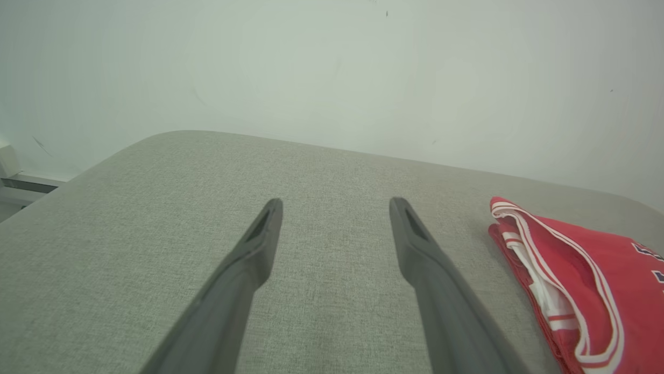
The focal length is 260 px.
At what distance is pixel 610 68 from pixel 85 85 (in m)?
1.23

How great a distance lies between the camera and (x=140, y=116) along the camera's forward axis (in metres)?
0.64

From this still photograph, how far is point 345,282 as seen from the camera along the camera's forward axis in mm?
220

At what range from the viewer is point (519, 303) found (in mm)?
223

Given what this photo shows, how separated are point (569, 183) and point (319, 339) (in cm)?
85.5

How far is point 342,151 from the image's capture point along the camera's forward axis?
1.539 ft

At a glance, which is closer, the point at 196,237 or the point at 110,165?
the point at 196,237

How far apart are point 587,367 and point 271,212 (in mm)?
233

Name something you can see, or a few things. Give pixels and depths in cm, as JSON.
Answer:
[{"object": "jersey", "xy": [590, 274], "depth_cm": 22.2}]

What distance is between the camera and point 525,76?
583mm

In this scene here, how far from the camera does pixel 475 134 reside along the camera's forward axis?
647 mm

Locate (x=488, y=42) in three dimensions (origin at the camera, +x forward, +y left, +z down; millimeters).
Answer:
(556, -336, -309)

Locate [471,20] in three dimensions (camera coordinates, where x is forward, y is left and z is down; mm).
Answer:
(538, -288, -345)

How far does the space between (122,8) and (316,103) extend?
0.45m

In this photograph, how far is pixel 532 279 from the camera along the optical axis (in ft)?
0.75

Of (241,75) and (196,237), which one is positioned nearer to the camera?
(196,237)

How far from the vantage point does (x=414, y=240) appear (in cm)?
8.3

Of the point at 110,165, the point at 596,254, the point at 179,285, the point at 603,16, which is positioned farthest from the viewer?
the point at 603,16
